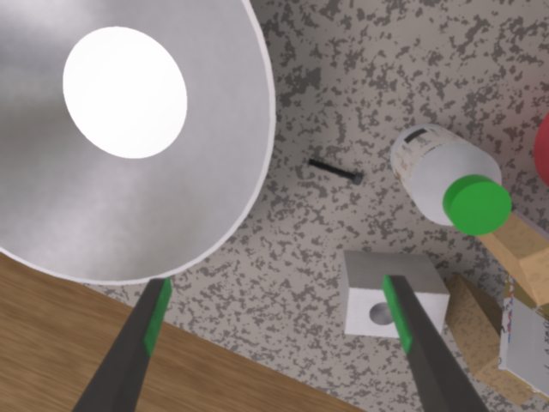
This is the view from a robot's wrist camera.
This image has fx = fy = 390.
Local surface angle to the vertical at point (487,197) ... 90°
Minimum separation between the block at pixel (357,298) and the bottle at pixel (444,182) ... 6.2 cm
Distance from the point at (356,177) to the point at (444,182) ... 9.5 cm
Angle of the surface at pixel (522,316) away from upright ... 35°
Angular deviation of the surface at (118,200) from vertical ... 47°
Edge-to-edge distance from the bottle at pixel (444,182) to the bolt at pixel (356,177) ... 2.3 cm
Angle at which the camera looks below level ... 68°
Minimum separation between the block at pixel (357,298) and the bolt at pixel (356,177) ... 6.1 cm
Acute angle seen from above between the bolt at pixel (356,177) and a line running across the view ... 19°
